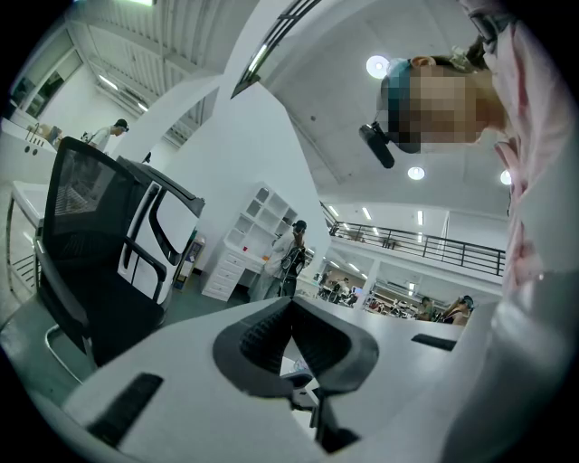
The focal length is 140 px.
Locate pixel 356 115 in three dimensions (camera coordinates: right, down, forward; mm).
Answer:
(2236, -3771, 3418)

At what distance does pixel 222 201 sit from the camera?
2.02m

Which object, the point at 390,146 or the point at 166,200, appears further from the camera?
the point at 390,146

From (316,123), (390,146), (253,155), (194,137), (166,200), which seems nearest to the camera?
(166,200)

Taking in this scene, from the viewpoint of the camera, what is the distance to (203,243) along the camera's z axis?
140.4 cm

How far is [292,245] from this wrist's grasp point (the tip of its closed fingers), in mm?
1713

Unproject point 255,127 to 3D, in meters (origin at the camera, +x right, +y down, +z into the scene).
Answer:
(-0.600, -1.840, 2.090)

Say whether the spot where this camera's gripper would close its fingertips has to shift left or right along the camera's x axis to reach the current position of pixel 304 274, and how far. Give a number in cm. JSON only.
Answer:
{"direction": "right", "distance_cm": 37.9}

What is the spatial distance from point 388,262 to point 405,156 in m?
3.71

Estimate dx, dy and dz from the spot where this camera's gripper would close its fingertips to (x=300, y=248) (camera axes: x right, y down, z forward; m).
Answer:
(0.147, 0.189, 1.645)

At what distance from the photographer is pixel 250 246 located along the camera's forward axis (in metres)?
2.33

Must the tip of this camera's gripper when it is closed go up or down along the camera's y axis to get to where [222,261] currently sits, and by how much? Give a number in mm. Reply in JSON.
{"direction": "down", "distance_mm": 363}

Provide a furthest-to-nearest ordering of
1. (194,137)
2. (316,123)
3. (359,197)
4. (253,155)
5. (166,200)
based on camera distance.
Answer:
(359,197)
(316,123)
(253,155)
(194,137)
(166,200)

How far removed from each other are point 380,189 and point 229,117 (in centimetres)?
600.1

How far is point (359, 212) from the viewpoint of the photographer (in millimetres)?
6343

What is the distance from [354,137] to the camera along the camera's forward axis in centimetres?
418.1

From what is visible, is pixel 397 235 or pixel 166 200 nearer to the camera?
pixel 166 200

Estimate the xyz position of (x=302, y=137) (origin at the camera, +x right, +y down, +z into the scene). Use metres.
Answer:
(0.602, -4.067, 5.283)

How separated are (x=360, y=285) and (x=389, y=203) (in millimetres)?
3662

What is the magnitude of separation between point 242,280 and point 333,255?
4.50m

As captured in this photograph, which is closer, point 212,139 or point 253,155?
point 212,139

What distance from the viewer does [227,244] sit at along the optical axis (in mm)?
1808

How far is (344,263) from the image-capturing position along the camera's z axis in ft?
18.77

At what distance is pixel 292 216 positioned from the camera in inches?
104.86

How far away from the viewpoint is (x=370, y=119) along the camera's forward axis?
3.30 metres

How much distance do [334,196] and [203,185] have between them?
619.2cm

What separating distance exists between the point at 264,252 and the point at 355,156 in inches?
205.31
